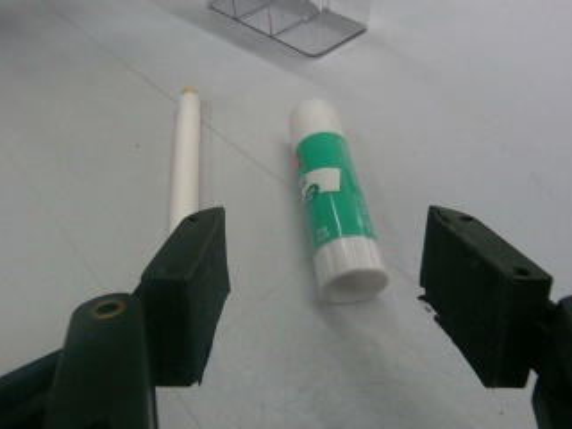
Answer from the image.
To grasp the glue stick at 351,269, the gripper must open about 2.3 cm.
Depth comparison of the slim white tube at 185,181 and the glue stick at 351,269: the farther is the slim white tube.
